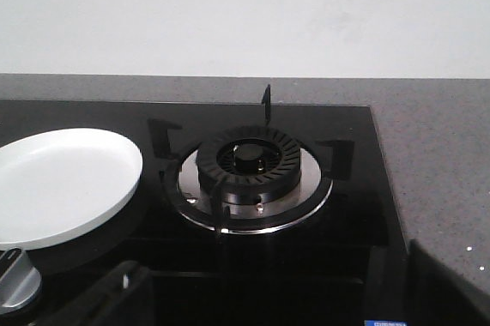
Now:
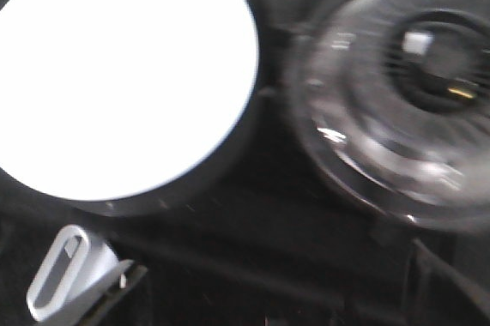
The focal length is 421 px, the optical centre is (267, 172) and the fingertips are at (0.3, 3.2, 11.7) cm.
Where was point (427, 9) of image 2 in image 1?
[237, 139]
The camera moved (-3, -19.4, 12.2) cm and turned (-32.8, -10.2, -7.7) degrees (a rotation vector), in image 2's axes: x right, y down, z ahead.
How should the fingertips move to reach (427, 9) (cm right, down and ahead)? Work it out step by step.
Same point in image 1: (237, 139)
Lens distortion: small
Without the rotation = (237, 139) rotated by (32.8, 10.2, 7.7) degrees = (342, -149)
Disparity in y = -149 - 9 = -158 px
Pixels from centre = -149 - 172 = -321 px
Depth = (focal length * move down - pixels from centre * move ahead) / disparity = (421 * (-19.4) - (-321) * 12.2) / (-158) = (-8167.4 - (-3916.2)) / (-158) = -4251.2 / (-158) = 26.9 cm
Right of the camera ~ 10.1 cm
Down from the camera ~ -10.3 cm
From the fingertips = (right, down, depth) - fingertips = (10.1, -10.3, 26.9) - (0.3, 3.2, 11.7) = (9.8, -13.5, 15.2) cm
Between the fingers? no
